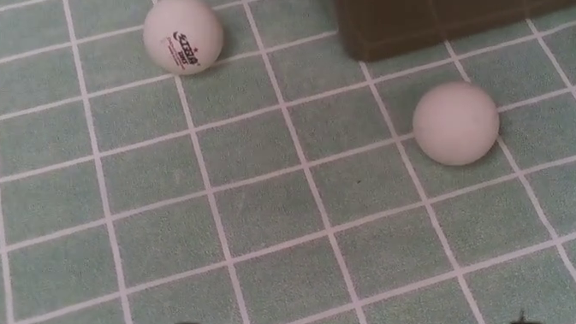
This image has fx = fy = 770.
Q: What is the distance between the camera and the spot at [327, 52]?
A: 41.6 cm
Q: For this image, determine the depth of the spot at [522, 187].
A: 36.0 cm
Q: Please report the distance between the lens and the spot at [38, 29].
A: 44.1 cm
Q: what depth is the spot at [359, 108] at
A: 39.4 cm
